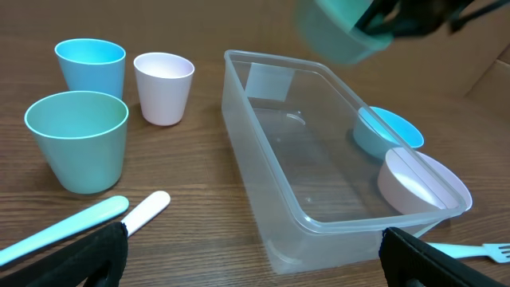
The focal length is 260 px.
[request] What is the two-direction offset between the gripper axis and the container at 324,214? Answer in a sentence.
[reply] To line the gripper up with the container at 324,214 in its own frame, it should move 3.4 inches right and 5.8 inches down.
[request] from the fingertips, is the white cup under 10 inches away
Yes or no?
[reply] No.
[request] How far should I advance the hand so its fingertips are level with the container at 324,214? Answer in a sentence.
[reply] The remaining forward travel before the fingers are even with the container at 324,214 is 7.1 inches.
